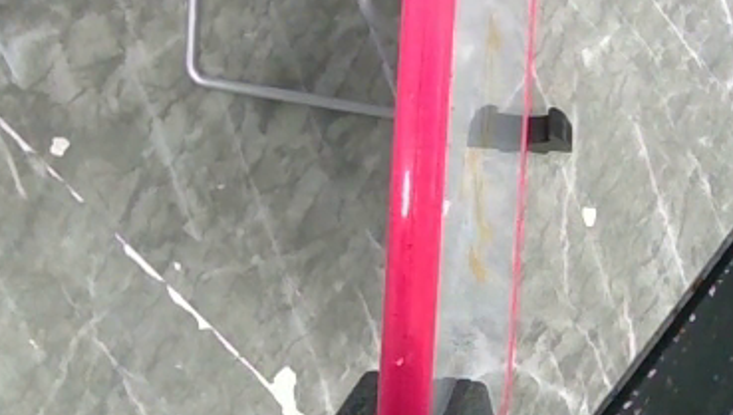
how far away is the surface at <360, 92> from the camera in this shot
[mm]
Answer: 383mm
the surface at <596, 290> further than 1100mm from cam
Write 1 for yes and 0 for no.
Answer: 0
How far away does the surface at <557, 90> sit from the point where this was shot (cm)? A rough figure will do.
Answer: 43cm
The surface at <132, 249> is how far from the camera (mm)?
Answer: 339mm
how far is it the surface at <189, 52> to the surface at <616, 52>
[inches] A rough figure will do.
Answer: 9in
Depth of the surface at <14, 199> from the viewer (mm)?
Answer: 326mm
